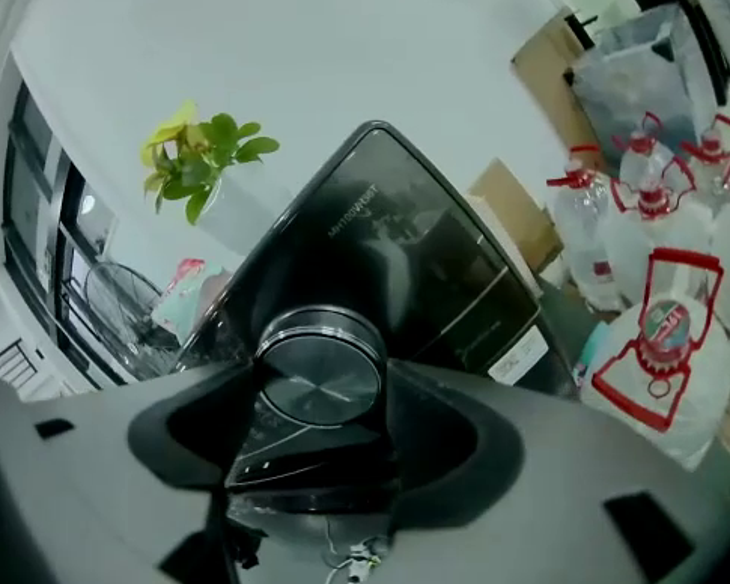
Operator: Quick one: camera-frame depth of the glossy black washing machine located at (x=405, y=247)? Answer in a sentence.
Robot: The glossy black washing machine located at (x=405, y=247) sits about 100 millimeters away.
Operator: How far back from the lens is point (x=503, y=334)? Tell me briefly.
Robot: Close to 122 millimeters.
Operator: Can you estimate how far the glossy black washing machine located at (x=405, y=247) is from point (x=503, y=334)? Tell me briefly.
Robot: Around 77 millimeters, point to point.
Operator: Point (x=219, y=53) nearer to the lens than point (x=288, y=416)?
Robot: no
